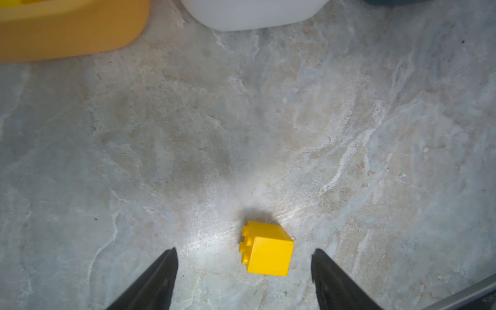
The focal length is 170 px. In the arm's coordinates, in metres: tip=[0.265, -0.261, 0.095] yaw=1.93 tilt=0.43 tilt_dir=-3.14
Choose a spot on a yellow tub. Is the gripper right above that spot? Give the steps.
Yellow tub: at (47, 29)
Where the gripper would land: (229, 207)
Error right in the picture ≈ -0.107 m
Error up in the picture ≈ 0.119 m
Picture right, in the arm's axes = (cos(yaw), sin(yaw)) = (cos(1.93), sin(1.93)) = (-0.352, 0.936)
Picture up, in the arm's axes = (-sin(yaw), cos(yaw)) = (-0.936, -0.352)
Move = error right × picture right + error up × picture up = -0.107 × (-0.352, 0.936) + 0.119 × (-0.936, -0.352) = (-0.074, -0.142) m
Target = tip + move = (0.265, -0.261) + (-0.074, -0.142) = (0.191, -0.403) m
Length of the move = √((-0.074)² + (-0.142)²) = 0.160 m
Lined up (within 0.02 m)? 0.160 ≥ 0.02, so no
